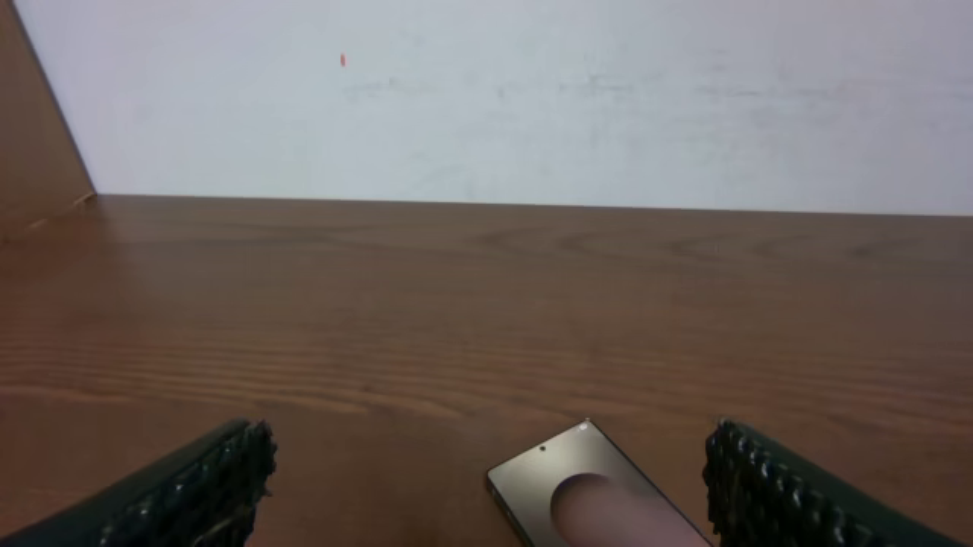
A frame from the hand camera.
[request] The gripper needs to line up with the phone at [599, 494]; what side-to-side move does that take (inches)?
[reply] Right: 2.3 inches.
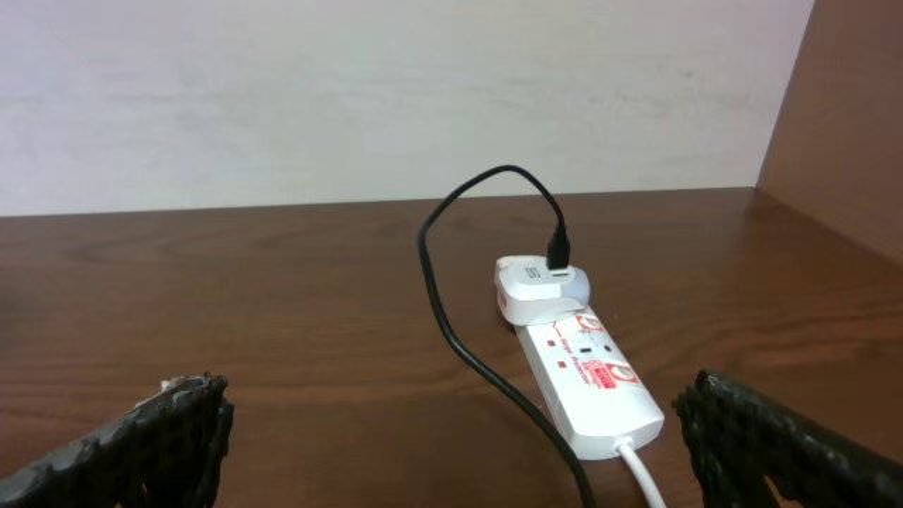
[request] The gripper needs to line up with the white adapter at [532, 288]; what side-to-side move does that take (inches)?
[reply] Right: 2.5 inches.
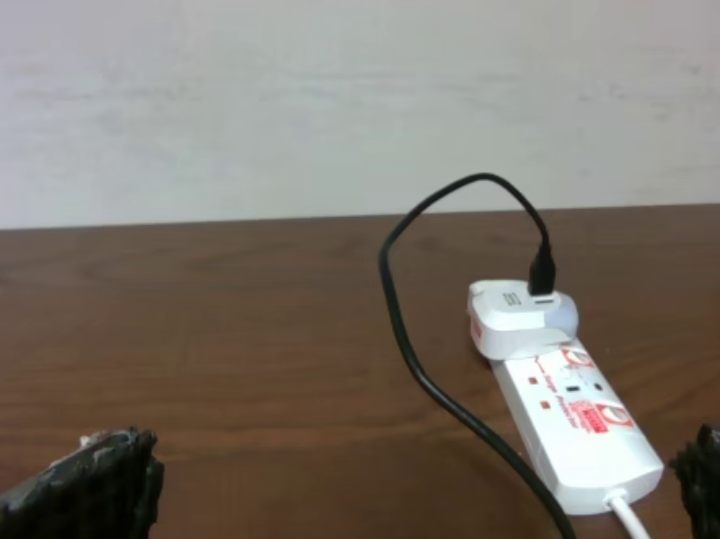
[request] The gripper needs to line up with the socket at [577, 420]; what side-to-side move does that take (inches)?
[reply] Right: 3.7 inches.
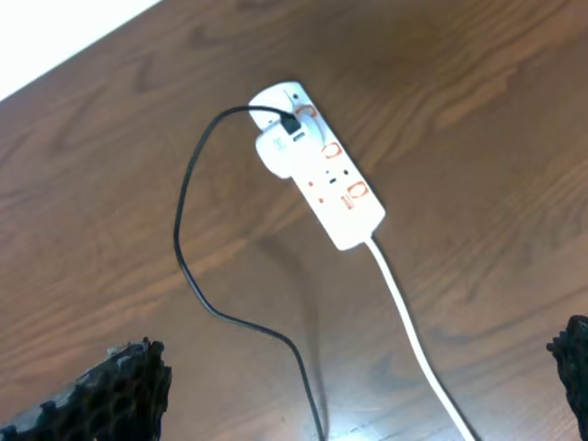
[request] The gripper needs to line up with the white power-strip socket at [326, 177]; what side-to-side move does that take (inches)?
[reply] Left: 1.0 inches.
